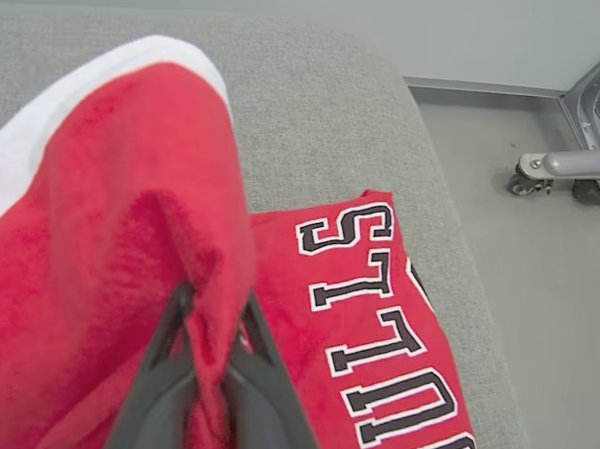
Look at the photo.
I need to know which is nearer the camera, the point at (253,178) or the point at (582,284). The point at (253,178).
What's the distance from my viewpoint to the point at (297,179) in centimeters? Approximately 30.0 cm.
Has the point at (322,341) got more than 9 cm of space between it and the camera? Yes.
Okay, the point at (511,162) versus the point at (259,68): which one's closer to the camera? The point at (259,68).
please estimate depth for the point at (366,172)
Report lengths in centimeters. Approximately 32.5 cm.
